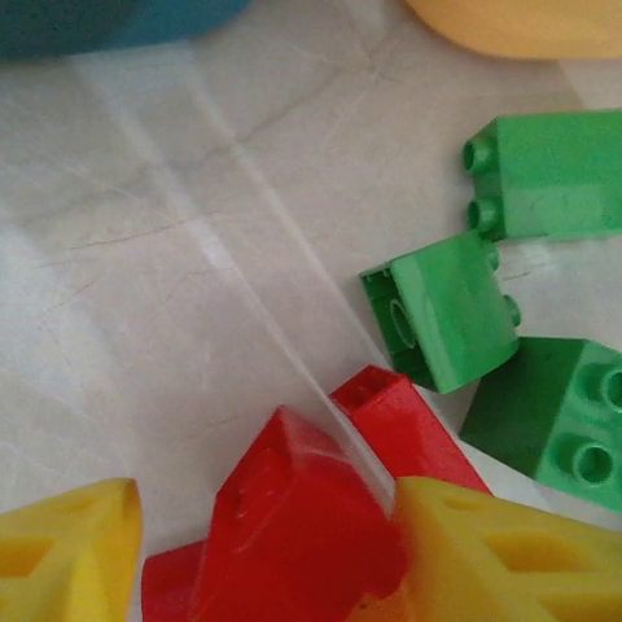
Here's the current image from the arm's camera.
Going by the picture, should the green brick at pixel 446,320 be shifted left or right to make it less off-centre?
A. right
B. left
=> B
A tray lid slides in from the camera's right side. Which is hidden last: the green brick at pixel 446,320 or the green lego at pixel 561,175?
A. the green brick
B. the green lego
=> A
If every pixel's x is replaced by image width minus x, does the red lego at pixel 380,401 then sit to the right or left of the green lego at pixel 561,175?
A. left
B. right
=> B
